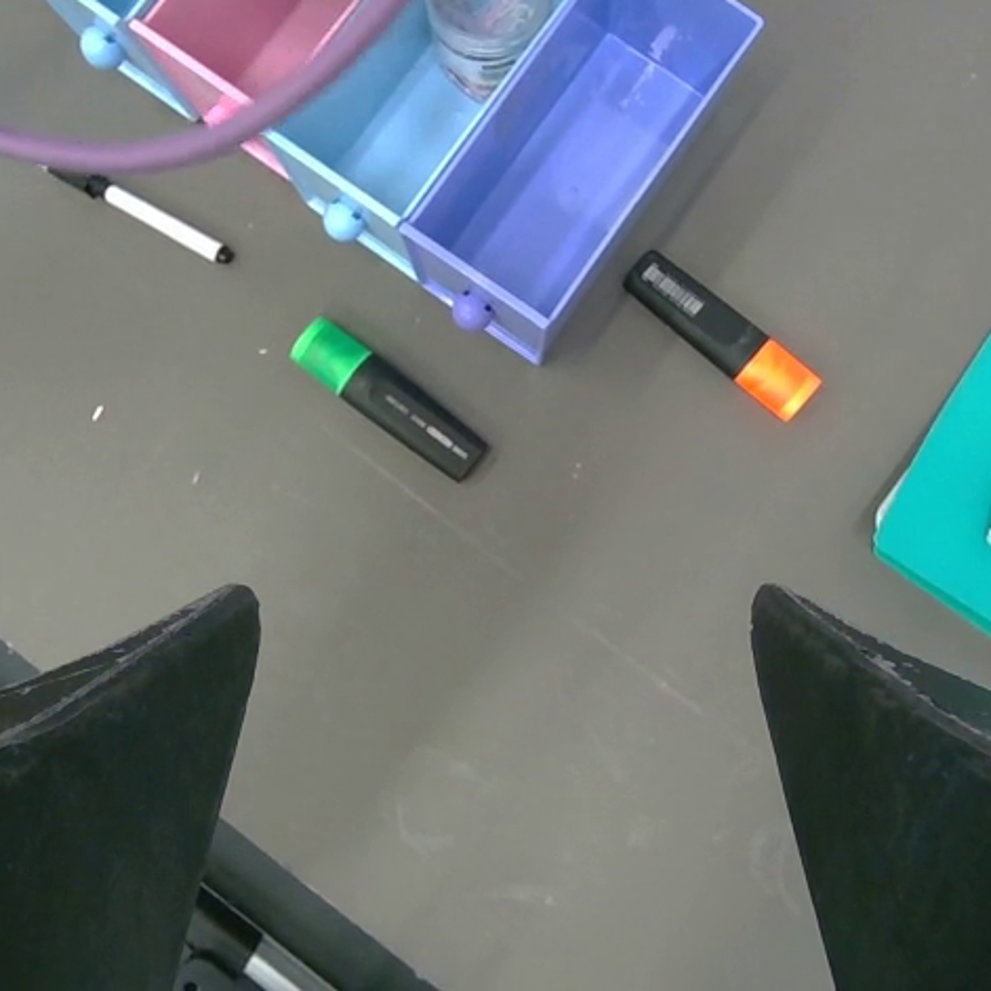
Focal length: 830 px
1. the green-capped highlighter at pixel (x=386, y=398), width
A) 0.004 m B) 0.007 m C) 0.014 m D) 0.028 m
D
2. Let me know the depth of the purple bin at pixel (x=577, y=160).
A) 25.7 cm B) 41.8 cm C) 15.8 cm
B
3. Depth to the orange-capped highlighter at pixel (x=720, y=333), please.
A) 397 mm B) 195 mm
A
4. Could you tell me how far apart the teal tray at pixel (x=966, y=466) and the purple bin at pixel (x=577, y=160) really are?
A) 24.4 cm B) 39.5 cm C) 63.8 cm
A
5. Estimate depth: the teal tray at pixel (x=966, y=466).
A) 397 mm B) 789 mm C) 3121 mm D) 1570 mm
A
